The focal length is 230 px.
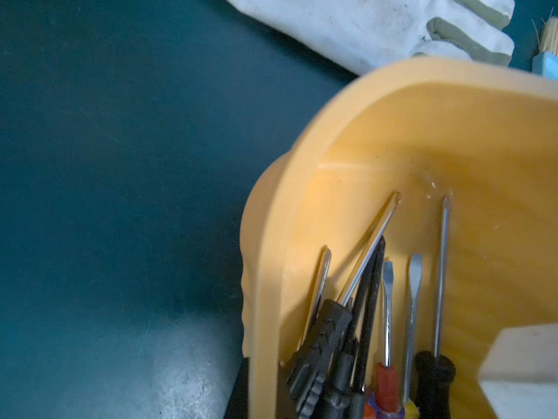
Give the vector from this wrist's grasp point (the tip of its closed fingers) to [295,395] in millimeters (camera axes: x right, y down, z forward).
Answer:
(15, 21, 6)

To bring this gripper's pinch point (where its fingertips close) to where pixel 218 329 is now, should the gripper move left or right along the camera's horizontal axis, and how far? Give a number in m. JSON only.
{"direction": "left", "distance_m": 0.028}

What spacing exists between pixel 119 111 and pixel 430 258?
196 millimetres

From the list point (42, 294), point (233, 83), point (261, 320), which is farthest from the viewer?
point (233, 83)

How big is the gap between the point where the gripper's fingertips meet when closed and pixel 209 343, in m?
0.054

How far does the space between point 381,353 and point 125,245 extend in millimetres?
155

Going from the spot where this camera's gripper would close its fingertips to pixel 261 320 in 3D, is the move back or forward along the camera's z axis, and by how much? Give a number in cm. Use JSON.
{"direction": "back", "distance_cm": 3.0}

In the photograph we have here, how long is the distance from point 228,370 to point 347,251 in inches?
3.74

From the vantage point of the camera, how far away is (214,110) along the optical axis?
139 millimetres

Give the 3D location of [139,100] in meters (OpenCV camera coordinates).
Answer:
(-0.078, -0.056, 0.126)

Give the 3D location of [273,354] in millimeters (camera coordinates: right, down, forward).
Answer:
(-2, 38, 64)

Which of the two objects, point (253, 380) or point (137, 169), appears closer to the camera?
point (253, 380)

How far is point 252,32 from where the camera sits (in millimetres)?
149

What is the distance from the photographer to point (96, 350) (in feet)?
0.365

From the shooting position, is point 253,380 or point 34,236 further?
point 34,236

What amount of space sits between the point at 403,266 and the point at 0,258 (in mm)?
212

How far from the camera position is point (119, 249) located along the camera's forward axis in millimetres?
118

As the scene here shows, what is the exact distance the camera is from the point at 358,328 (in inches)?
5.04

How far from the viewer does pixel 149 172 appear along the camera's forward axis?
125 millimetres

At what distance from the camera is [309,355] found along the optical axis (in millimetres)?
106

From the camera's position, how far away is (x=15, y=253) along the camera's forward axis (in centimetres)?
10.2

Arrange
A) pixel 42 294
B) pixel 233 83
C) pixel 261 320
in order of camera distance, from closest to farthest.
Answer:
pixel 261 320 → pixel 42 294 → pixel 233 83

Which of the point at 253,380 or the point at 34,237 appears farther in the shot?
the point at 34,237

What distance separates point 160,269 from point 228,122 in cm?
8.9

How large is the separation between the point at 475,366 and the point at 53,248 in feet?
0.770

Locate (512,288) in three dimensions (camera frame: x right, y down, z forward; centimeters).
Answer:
(12.0, 3.8, 13.1)

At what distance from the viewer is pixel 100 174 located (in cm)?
11.7
